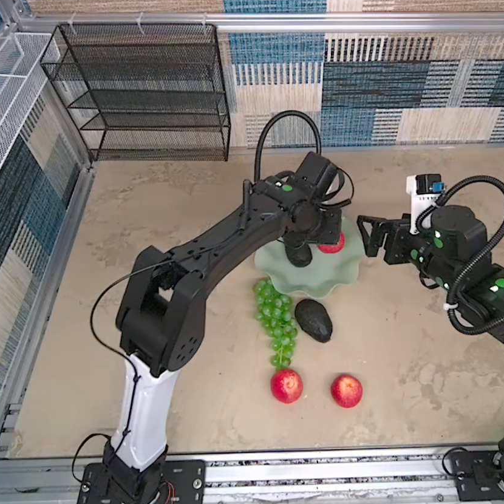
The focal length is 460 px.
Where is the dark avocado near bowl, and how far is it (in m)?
(312, 316), 0.885 m
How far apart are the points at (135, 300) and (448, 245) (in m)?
0.397
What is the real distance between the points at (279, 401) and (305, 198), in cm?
38.1
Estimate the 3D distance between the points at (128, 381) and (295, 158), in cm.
74.6
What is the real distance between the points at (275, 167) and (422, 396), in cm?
64.2
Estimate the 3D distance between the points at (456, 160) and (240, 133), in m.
0.575
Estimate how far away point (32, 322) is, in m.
0.998
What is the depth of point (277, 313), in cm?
89.0
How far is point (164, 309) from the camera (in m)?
0.516
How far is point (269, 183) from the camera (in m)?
0.691
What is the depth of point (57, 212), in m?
1.135
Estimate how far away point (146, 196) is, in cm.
115.2
